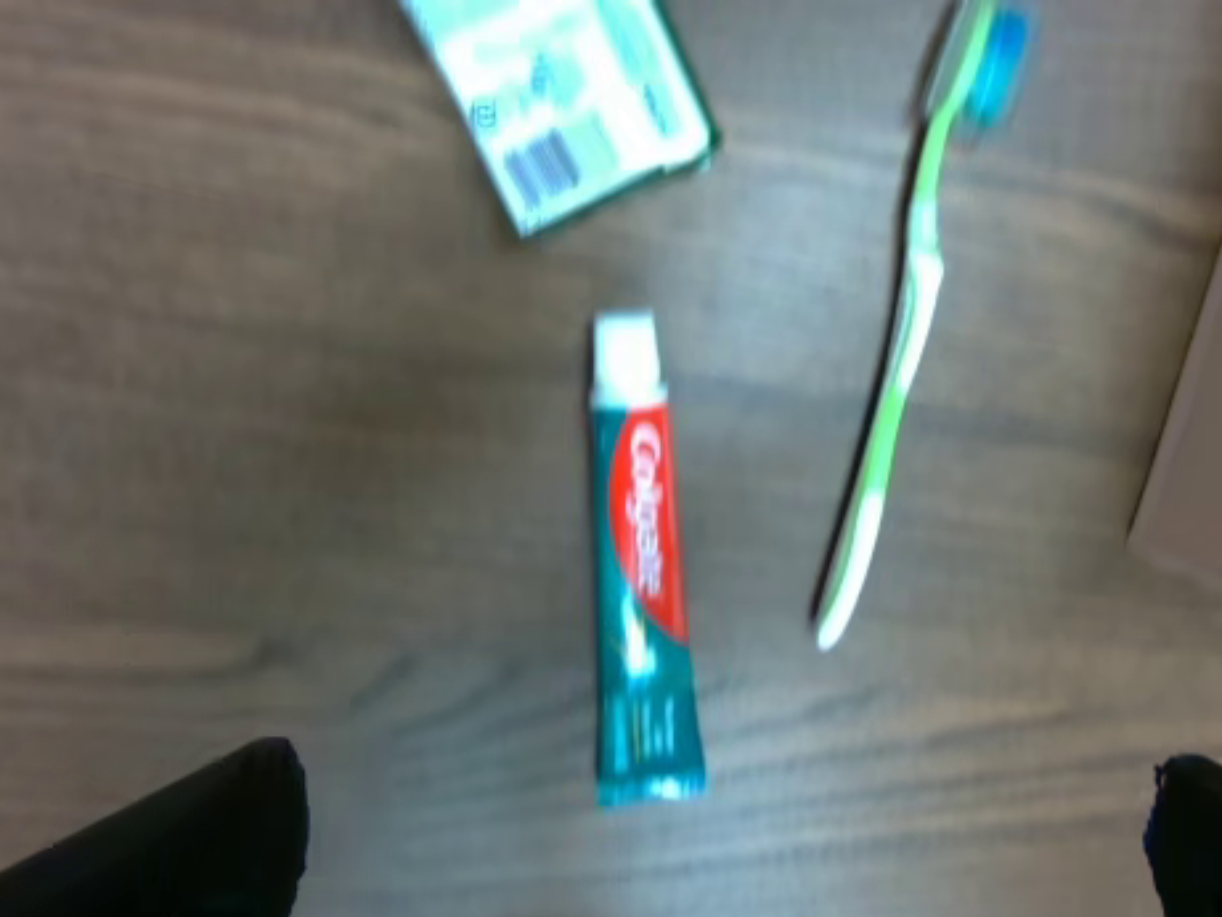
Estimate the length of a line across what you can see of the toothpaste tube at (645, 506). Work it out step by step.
True size: about 14.2 cm
Edges: (640, 313), (653, 798)
Size in pixels = sqrt((653 - 640)^2 + (798 - 313)^2) = 485 px
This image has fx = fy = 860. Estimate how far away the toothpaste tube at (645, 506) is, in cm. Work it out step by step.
Distance from the camera = focal length * true size / size in pixels = 860 * 14.2 / 485 = 25.2 cm
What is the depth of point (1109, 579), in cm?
27.5
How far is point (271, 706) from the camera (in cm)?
24.9
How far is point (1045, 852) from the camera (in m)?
0.292
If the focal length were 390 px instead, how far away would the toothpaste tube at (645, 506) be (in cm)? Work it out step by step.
Distance from the camera = focal length * true size / size in pixels = 390 * 14.2 / 485 = 11.4 cm
